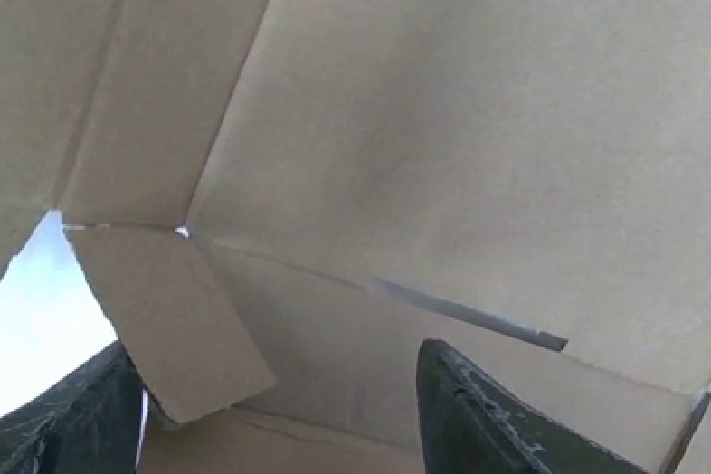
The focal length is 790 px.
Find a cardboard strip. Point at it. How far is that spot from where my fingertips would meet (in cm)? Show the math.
Where the fingertips would meet: at (279, 355), depth: about 14.9 cm
Cardboard strip: at (154, 283), depth: about 14.2 cm
Ahead = object depth - fingertip depth = 14.2 - 14.9 = -0.7 cm
Right of the fingertips: about -2.2 cm
Down from the fingertips: about -1.4 cm
Distance = sqrt(ahead^2 + right^2 + down^2) = sqrt((-0.7)^2 + (-2.2)^2 + (-1.4)^2) = 2.7 cm
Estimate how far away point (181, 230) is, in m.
0.161
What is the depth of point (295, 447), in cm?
15.9
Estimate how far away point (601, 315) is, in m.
0.175
